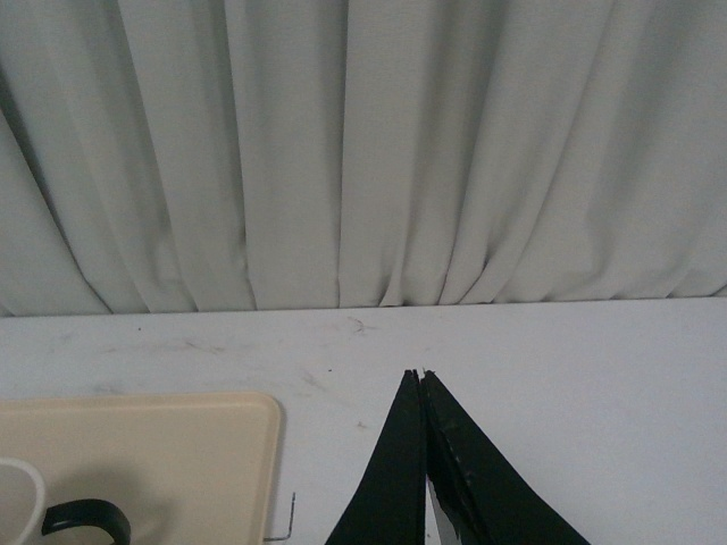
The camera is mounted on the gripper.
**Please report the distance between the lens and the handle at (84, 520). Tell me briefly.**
The estimated depth of the handle at (84, 520) from the camera is 26.6 centimetres.

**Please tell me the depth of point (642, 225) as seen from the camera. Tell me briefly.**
The distance between the lens and point (642, 225) is 49.6 centimetres.

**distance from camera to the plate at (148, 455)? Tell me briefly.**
The plate at (148, 455) sits 39.0 centimetres from the camera.

